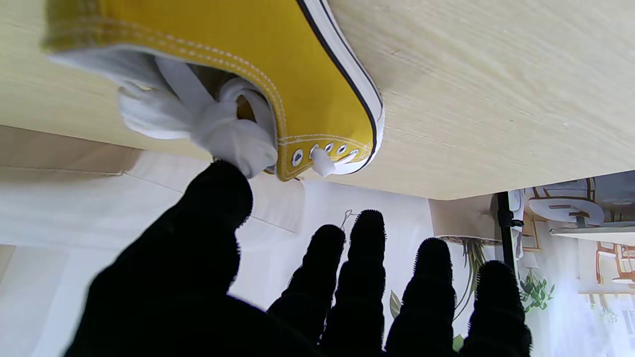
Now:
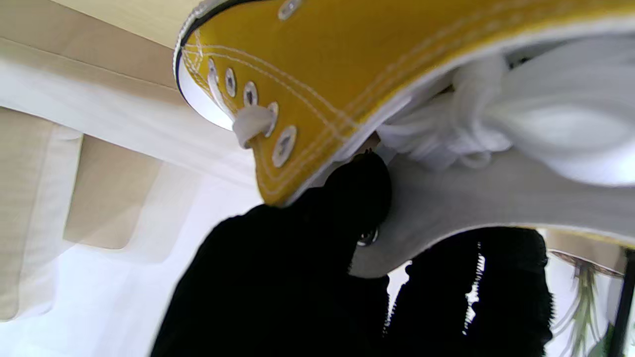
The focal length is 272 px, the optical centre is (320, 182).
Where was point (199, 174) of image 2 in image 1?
[75, 244]
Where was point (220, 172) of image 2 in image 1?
[99, 236]
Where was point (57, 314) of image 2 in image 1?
out of view
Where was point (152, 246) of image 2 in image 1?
[25, 336]
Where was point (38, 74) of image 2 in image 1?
out of view
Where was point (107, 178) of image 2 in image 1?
out of view
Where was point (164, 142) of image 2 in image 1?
[26, 218]
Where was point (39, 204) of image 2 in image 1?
out of view
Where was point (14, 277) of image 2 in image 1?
out of view
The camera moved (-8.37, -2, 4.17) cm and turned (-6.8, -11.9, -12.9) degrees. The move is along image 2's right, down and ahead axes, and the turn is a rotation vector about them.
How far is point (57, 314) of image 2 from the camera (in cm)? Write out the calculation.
Match in image 1: out of view, so can't triangulate
Depth by eye ≈ 33.8 cm
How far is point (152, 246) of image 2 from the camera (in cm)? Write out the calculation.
Match in image 1: (25, 336)
Lens distortion: too large to triangulate
Depth by eye ≈ 36.7 cm
